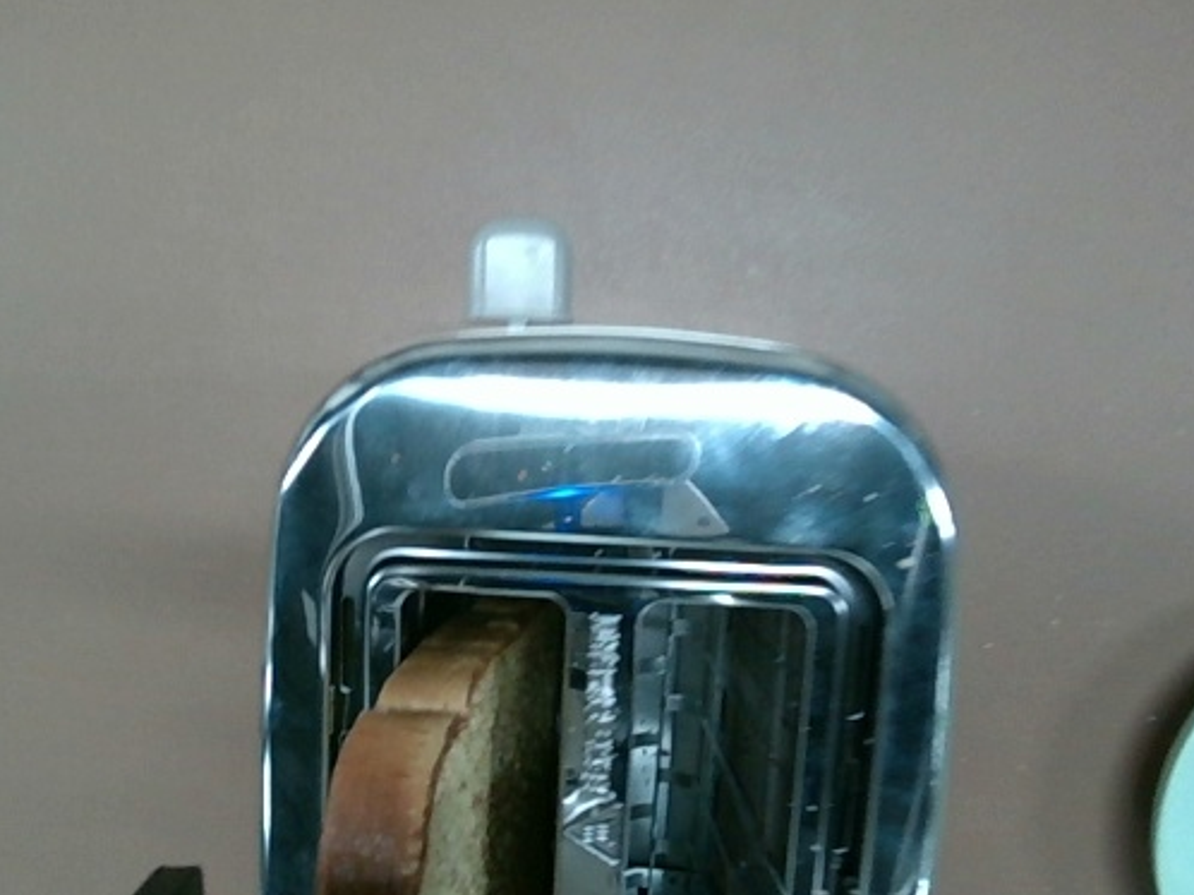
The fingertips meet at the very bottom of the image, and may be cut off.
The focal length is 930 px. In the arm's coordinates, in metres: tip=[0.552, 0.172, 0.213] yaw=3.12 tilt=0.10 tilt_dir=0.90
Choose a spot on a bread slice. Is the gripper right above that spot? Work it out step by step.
Bread slice: pixel (439, 802)
Where the gripper would land: (486, 803)
Gap right in the picture: about -0.006 m
Gap up in the picture: about 0.011 m
Picture right, in the arm's axes = (cos(yaw), sin(yaw)) = (cos(3.12), sin(3.12)) = (-1.000, 0.022)
Picture up, in the arm's axes = (-sin(yaw), cos(yaw)) = (-0.022, -1.000)
Move = gap right * picture right + gap up * picture up = -0.006 * (-1.000, 0.022) + 0.011 * (-0.022, -1.000) = (0.006, -0.011) m
Goal = tip + move = (0.552, 0.172) + (0.006, -0.011) = (0.558, 0.161) m
Distance to move = sqrt(0.006^2 + (-0.011)^2) = 0.013 m
Lined up (within 0.02 m)? 0.013 < 0.02, so yes
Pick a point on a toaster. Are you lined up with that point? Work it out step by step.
Toaster: pixel (727, 514)
Where the gripper would land: (486, 803)
Gap right in the picture: about 0.051 m
Gap up in the picture: about 0.060 m
Picture right, in the arm's axes = (cos(yaw), sin(yaw)) = (cos(3.12), sin(3.12)) = (-1.000, 0.022)
Picture up, in the arm's axes = (-sin(yaw), cos(yaw)) = (-0.022, -1.000)
Move = gap right * picture right + gap up * picture up = 0.051 * (-1.000, 0.022) + 0.060 * (-0.022, -1.000) = (-0.052, -0.059) m
Goal = tip + move = (0.552, 0.172) + (-0.052, -0.059) = (0.500, 0.113) m
Distance to move = sqrt((-0.052)^2 + (-0.059)^2) = 0.079 m
Lined up (within 0.02 m)? 0.079 >= 0.02, so no
